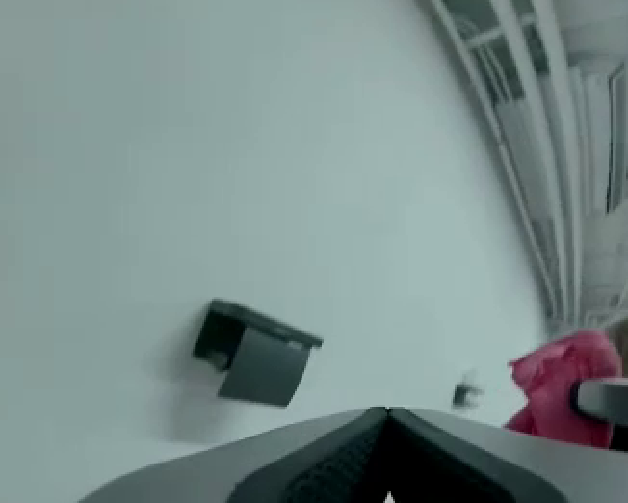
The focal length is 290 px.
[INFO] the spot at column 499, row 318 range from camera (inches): 61.3
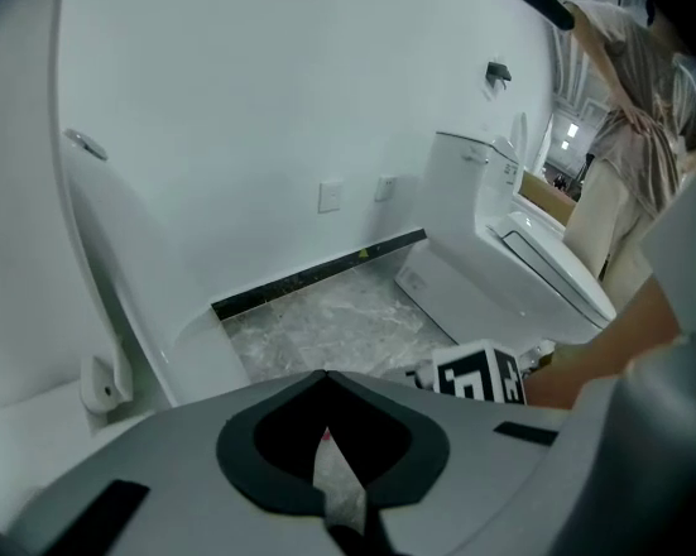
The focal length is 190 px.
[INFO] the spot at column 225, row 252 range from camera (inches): 17.9
